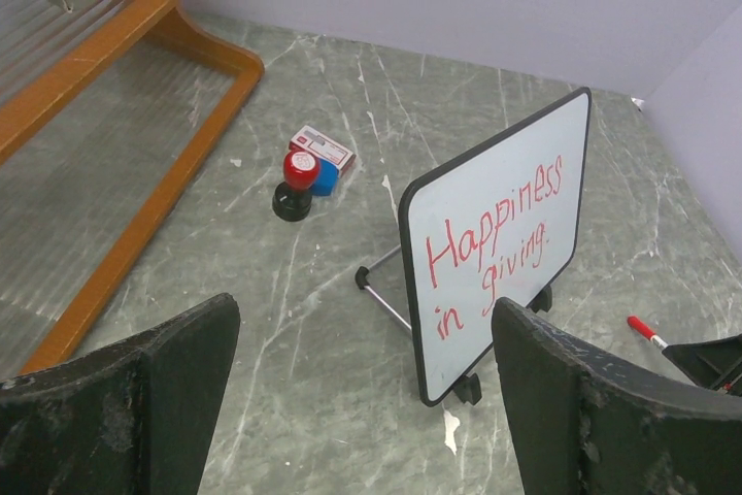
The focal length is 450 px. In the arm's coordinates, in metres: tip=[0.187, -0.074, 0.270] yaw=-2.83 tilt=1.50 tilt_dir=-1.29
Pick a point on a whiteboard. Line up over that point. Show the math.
Whiteboard: pixel (488, 208)
Spot straight below the gripper: (263, 447)
Error right in the picture: about 0.135 m
Error up in the picture: about 0.164 m
Picture right, in the arm's axes = (cos(yaw), sin(yaw)) = (cos(-2.83), sin(-2.83)) = (-0.952, -0.307)
Picture up, in the arm's axes = (-sin(yaw), cos(yaw)) = (0.307, -0.952)
Move = error right * picture right + error up * picture up = 0.135 * (-0.952, -0.307) + 0.164 * (0.307, -0.952) = (-0.078, -0.198) m
Goal = tip + move = (0.187, -0.074) + (-0.078, -0.198) = (0.109, -0.272) m
Distance to move = sqrt((-0.078)^2 + (-0.198)^2) = 0.213 m
Lined up before moving (within 0.02 m)? 0.213 >= 0.02, so no
